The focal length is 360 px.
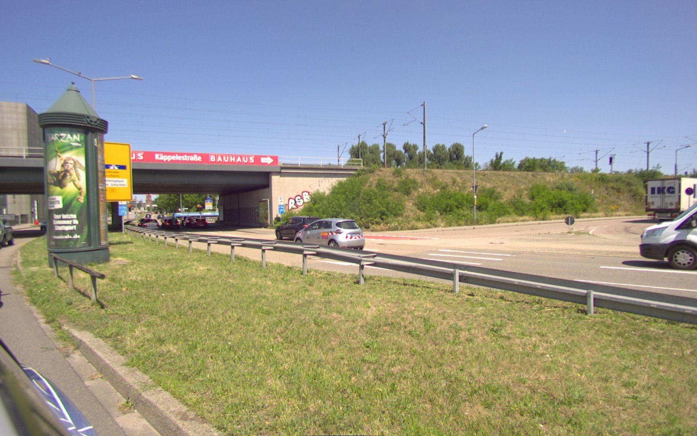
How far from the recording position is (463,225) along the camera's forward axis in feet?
108

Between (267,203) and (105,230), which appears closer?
(105,230)

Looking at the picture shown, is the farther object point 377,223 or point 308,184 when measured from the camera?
point 308,184

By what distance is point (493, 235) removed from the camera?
25153 millimetres

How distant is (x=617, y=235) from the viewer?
922 inches

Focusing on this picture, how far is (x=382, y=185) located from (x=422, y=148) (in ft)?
35.7

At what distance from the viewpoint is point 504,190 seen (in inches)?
1800

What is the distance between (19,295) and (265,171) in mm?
32333

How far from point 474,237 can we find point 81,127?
21883mm

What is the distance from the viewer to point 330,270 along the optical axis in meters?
10.6

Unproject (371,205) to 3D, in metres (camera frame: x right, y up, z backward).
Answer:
(2.79, 1.09, -35.60)

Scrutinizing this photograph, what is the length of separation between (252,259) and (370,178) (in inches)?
1148

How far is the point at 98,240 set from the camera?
1098 centimetres

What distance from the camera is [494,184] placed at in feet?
154

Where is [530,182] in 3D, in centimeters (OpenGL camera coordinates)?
(2578, 455, -4985)

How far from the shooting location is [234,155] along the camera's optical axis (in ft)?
124

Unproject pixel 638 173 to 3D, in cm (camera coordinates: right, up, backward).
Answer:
(4726, 670, -5792)

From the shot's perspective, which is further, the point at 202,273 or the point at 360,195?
the point at 360,195

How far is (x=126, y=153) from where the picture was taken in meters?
19.3

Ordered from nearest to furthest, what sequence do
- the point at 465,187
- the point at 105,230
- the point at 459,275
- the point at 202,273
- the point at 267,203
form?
the point at 459,275 < the point at 202,273 < the point at 105,230 < the point at 267,203 < the point at 465,187

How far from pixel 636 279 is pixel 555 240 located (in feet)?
42.3

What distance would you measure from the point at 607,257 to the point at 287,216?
2976 centimetres

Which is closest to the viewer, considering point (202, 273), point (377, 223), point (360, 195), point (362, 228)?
point (202, 273)
